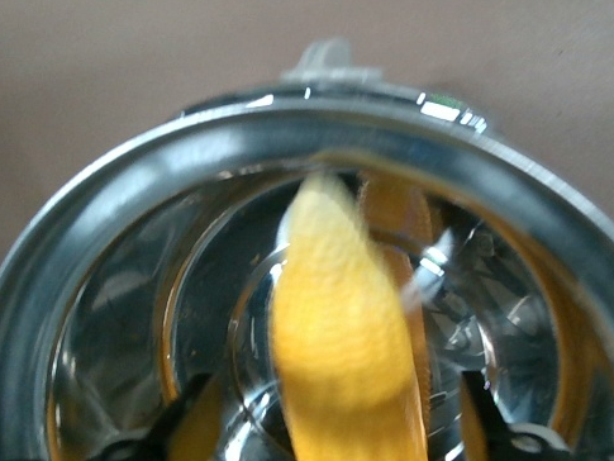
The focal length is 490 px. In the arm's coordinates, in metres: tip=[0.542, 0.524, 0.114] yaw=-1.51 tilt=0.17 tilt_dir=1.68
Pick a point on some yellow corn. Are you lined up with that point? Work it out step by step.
Yellow corn: at (344, 345)
Going straight down, the gripper lands at: (345, 375)
Error right in the image ≈ 0.001 m
Error up in the image ≈ 0.011 m
Image right, in the arm's axes = (cos(yaw), sin(yaw)) = (cos(-1.51), sin(-1.51)) = (0.061, -0.998)
Image up, in the arm's axes = (-sin(yaw), cos(yaw)) = (0.998, 0.061)
Move = error right * image right + error up * image up = 0.001 * (0.061, -0.998) + 0.011 * (0.998, 0.061) = (0.011, 0.000) m
Target = tip + move = (0.542, 0.524) + (0.011, 0.000) = (0.553, 0.524) m
Distance to move = sqrt(0.011^2 + 0.000^2) = 0.011 m
Lined up (within 0.02 m)? 0.011 < 0.02, so yes
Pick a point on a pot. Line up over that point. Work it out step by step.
Pot: at (129, 174)
Going straight down, the gripper lands at: (345, 375)
Error right in the image ≈ -0.059 m
Error up in the image ≈ 0.073 m
Image right, in the arm's axes = (cos(yaw), sin(yaw)) = (cos(-1.51), sin(-1.51)) = (0.061, -0.998)
Image up, in the arm's axes = (-sin(yaw), cos(yaw)) = (0.998, 0.061)
Move = error right * image right + error up * image up = -0.059 * (0.061, -0.998) + 0.073 * (0.998, 0.061) = (0.069, 0.063) m
Target = tip + move = (0.542, 0.524) + (0.069, 0.063) = (0.611, 0.587) m
Distance to move = sqrt(0.069^2 + 0.063^2) = 0.093 m
Lined up already (within 0.02 m)? 0.093 >= 0.02, so no
